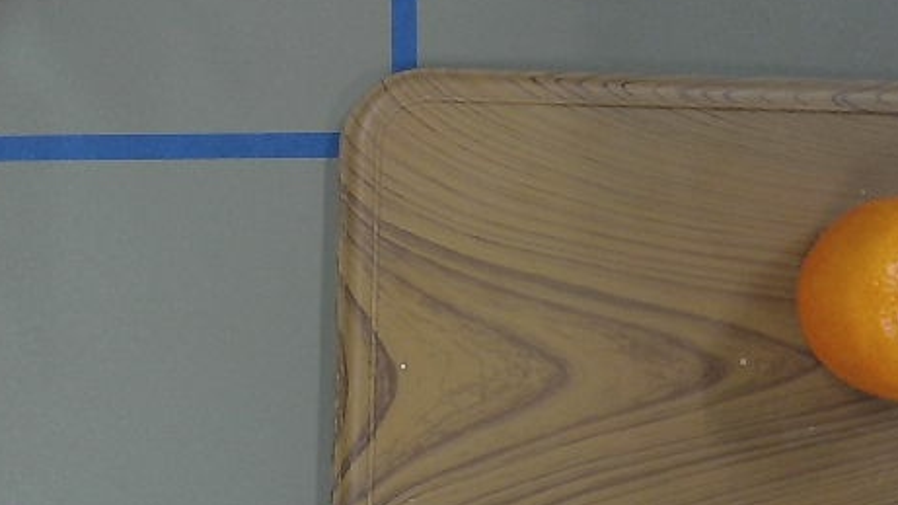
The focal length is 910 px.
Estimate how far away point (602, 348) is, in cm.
34.2
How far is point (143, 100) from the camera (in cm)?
35.8
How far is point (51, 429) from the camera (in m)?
0.35
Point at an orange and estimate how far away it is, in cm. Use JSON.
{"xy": [877, 301], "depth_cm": 29.9}
